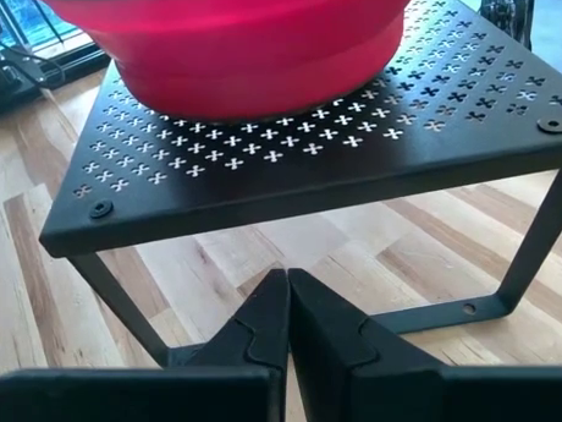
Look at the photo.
Query: Tell me the distance from the viewpoint to point (x=546, y=39). Measure in mm.
Result: About 2051 millimeters.
Query: Estimate the camera's range to point (x=425, y=212). Measure in mm.
Result: About 306 millimeters.
Query: How much distance lies between point (x=317, y=405) and point (x=546, y=39), point to point, in mm?
Result: About 2534 millimeters.
Query: please estimate depth for point (x=317, y=405)
Measure in mm.
Result: About 76 millimeters.
Query: Depth of point (x=304, y=368) from the viewer, in mm?
Result: About 83 millimeters.
Query: Point (x=81, y=258) further away than point (x=1, y=187)?
Result: No.
